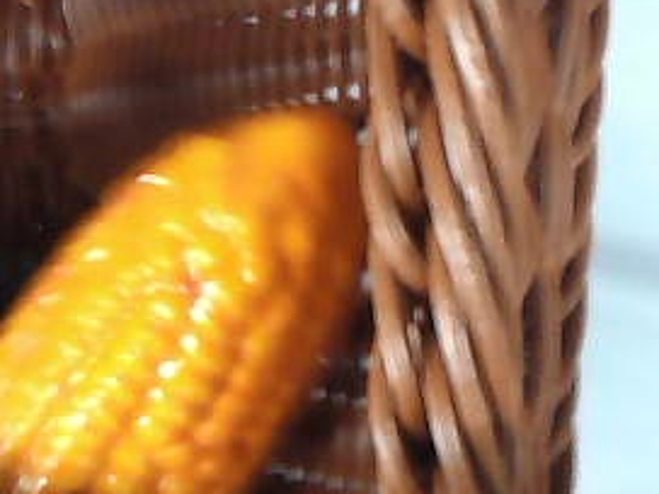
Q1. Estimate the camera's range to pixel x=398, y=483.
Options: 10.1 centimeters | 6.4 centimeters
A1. 10.1 centimeters

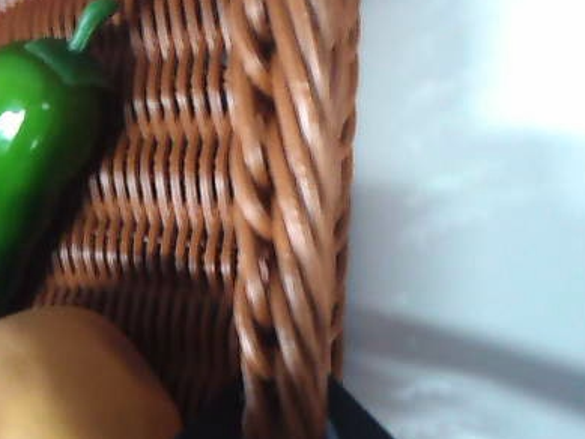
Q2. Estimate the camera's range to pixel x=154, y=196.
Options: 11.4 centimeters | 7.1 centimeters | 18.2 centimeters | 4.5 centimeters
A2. 18.2 centimeters

